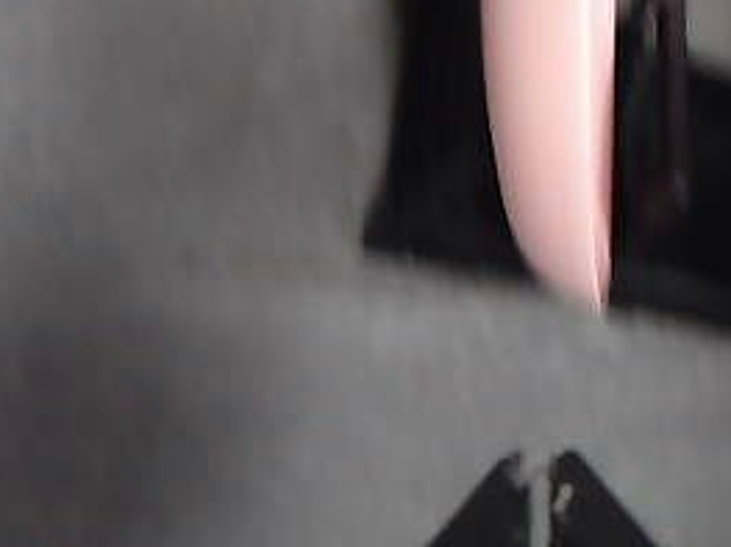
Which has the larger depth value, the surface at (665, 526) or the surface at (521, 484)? the surface at (665, 526)
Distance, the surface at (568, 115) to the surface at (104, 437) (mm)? 161 millimeters
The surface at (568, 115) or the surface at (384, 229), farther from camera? the surface at (384, 229)
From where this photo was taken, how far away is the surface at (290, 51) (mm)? 436 millimeters
